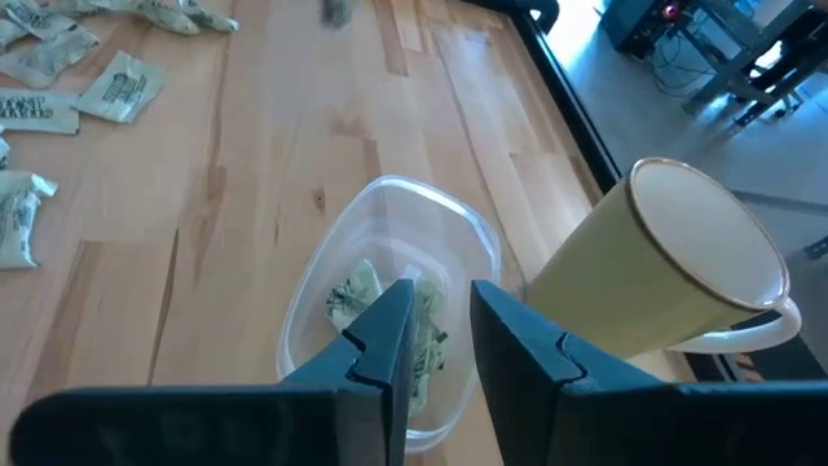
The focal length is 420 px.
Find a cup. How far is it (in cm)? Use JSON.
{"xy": [665, 271], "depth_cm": 19.5}
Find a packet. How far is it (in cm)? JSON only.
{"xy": [124, 88], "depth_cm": 28.4}
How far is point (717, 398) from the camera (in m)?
0.036
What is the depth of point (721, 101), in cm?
303.5
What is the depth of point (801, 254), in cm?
221.0
